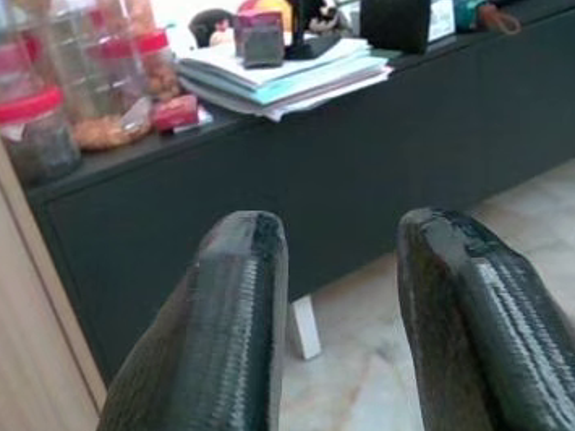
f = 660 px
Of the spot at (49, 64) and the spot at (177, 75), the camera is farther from the spot at (177, 75).
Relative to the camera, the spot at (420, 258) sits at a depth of 9 cm.
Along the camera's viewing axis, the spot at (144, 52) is 104 cm out.
